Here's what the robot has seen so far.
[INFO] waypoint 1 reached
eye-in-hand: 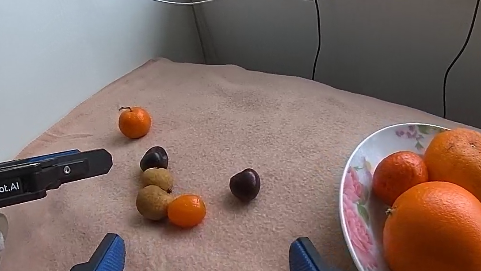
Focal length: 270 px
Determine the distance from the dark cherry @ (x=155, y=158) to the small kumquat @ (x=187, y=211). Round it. 3 inches
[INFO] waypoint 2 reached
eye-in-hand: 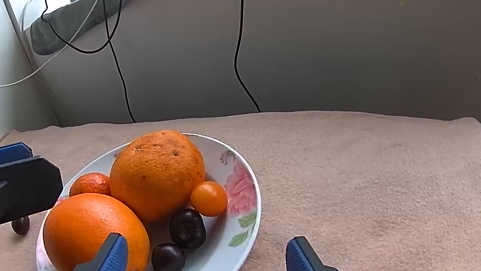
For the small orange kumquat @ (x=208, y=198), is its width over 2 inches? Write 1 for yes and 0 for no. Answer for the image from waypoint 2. 0
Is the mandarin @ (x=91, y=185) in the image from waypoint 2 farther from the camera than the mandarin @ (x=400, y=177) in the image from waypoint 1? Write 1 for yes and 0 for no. 1
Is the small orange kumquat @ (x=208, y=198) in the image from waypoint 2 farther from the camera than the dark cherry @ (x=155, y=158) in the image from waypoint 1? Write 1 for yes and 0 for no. 0
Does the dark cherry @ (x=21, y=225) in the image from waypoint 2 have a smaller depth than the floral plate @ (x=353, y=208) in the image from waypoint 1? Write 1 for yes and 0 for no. 0
